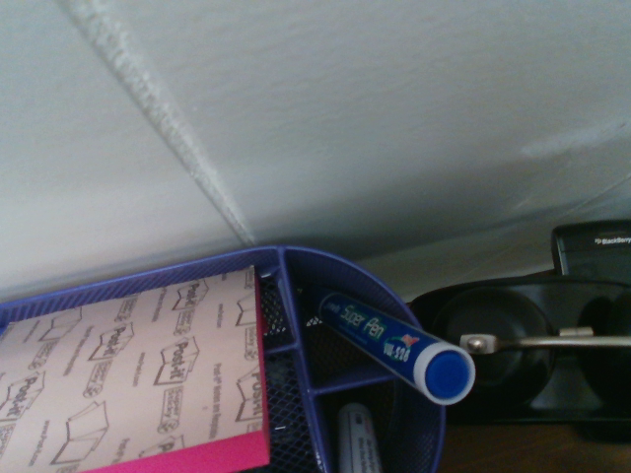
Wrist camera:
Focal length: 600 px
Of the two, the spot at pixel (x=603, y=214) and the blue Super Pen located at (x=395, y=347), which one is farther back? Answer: The spot at pixel (x=603, y=214)
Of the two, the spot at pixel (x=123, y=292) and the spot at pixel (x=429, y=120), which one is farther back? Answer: The spot at pixel (x=123, y=292)
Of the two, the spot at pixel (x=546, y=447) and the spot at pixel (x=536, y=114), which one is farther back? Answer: The spot at pixel (x=546, y=447)
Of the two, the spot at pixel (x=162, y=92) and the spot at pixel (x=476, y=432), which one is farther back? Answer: The spot at pixel (x=476, y=432)
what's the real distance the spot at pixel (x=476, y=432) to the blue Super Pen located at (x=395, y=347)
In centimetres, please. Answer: 14.7 cm
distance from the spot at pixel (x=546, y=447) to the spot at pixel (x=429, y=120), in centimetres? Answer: 23.3 cm
